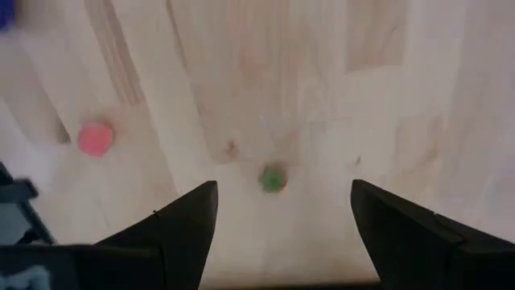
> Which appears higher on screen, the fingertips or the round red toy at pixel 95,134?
The round red toy at pixel 95,134
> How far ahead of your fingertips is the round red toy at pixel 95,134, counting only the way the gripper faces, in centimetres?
About 14.2 centimetres
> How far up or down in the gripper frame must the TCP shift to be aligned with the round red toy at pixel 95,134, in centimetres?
2.1 centimetres down
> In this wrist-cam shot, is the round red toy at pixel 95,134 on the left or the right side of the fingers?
Left
